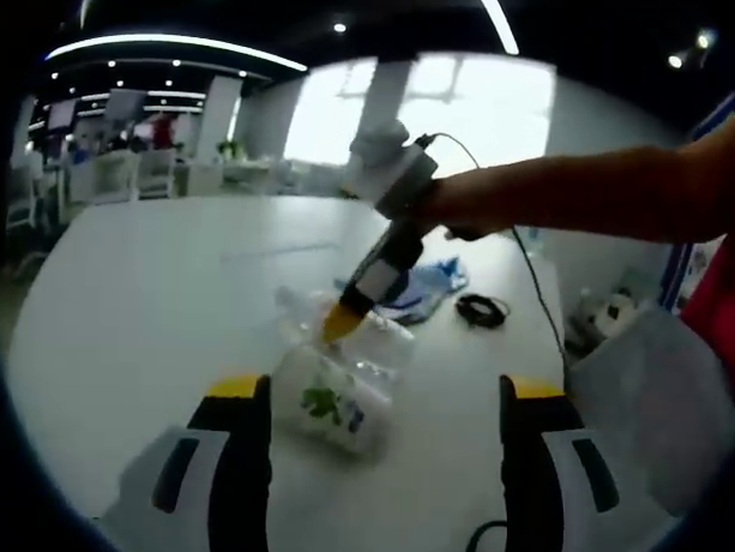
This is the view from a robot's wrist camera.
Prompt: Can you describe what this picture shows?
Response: A wide-angle view between two black gripper jaws with yellow tips shows a person's arm reaching over a white table with a hand-held device above a clear plastic package, in a room with bright windows.

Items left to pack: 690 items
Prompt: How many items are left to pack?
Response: There are 690 items left to pack.

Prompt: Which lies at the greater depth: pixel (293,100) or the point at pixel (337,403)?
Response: pixel (293,100)

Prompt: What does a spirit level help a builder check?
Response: It helps check whether a surface is perfectly horizontal or vertical.

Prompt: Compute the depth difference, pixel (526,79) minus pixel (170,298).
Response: around 1.356 m

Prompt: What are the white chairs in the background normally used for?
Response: They are normally used for sitting on.

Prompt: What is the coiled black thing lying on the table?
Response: It looks like a coiled black cable.

